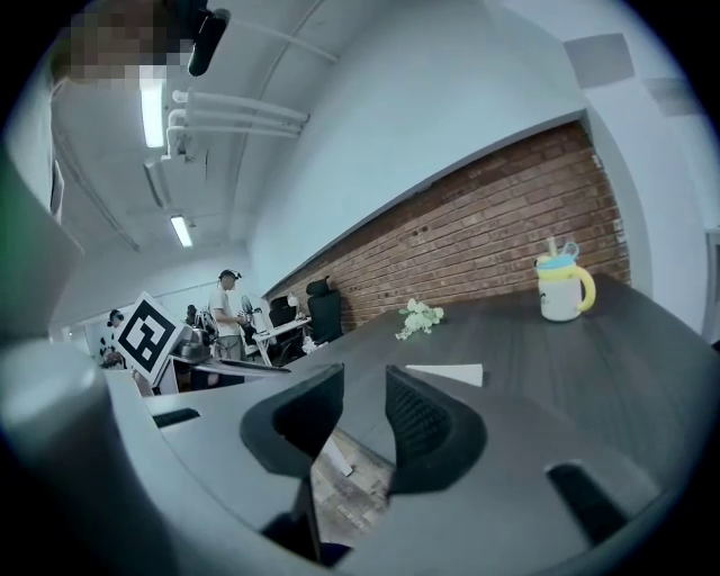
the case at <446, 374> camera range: 29 centimetres
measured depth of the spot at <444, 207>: 86 centimetres
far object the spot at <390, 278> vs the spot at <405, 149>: The spot at <390, 278>
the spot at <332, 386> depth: 9 centimetres
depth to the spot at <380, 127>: 84 centimetres
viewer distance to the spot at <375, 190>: 101 centimetres
